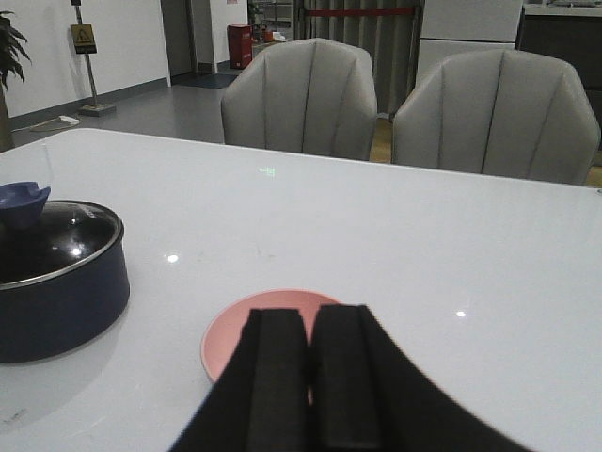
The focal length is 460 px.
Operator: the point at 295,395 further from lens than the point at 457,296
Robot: no
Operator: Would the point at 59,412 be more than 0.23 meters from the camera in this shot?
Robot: yes
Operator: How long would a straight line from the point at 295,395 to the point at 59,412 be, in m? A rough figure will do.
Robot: approx. 0.38 meters
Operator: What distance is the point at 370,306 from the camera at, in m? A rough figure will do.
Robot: approx. 0.51 meters
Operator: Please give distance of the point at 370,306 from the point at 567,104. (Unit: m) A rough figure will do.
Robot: approx. 0.89 meters
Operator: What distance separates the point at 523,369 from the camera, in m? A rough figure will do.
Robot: approx. 0.42 meters
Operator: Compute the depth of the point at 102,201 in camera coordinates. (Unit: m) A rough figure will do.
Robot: approx. 0.75 meters
